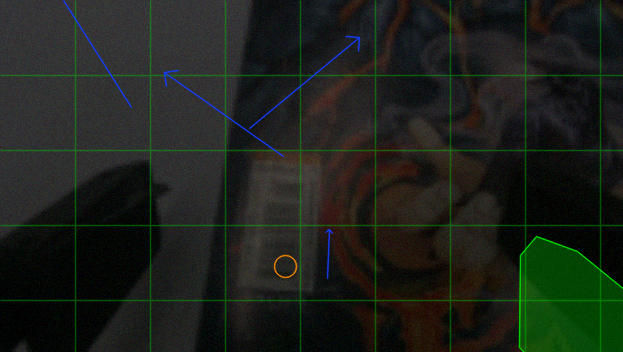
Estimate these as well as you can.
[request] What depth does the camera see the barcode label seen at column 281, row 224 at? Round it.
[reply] 4in.
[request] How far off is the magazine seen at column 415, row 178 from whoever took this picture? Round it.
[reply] I'd say 4in.
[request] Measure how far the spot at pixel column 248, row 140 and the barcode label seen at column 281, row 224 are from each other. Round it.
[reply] Roughly 1in.
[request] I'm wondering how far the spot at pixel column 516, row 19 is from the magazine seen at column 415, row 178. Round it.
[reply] roughly 3in
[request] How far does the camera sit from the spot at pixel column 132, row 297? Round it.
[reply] It's roughly 4in from the lens.
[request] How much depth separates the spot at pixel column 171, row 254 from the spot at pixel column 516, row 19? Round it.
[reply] 1in more distance.
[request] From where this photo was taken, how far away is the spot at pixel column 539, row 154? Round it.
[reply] The depth is 4in.
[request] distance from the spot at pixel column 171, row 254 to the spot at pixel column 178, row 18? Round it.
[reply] About 3in, straight-line.
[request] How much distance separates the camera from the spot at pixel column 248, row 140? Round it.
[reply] Roughly 4in.
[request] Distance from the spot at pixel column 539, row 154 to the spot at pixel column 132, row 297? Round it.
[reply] Straight line: 5in.
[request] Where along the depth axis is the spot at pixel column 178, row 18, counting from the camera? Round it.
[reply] About 5in from the camera.
